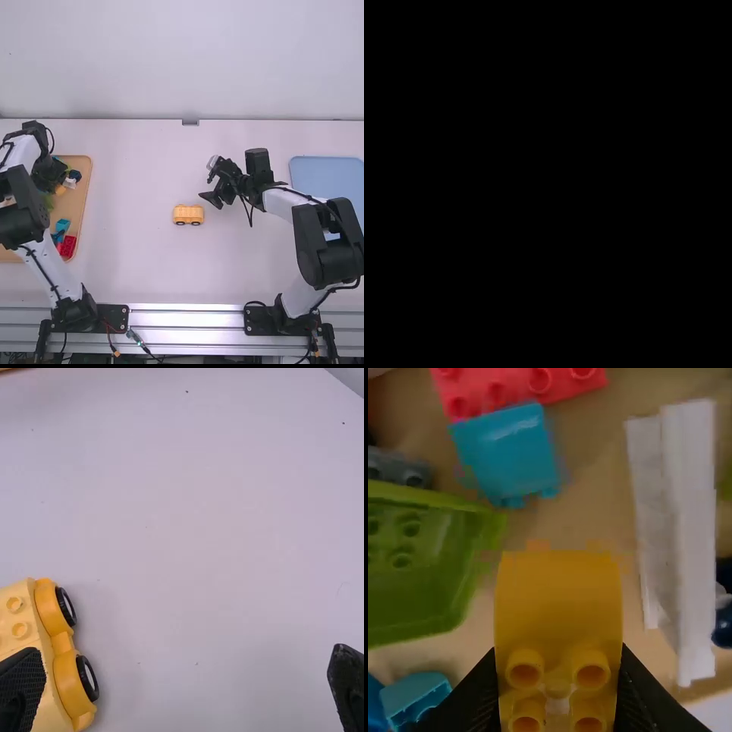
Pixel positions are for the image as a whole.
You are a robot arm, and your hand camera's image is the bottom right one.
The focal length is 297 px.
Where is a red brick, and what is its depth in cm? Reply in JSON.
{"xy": [516, 391], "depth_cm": 10.9}
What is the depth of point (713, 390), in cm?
11.4
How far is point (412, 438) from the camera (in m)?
0.130
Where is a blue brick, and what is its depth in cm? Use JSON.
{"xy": [506, 452], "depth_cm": 10.3}
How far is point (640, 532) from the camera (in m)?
0.134
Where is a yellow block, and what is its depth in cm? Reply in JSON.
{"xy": [557, 604], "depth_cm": 7.5}
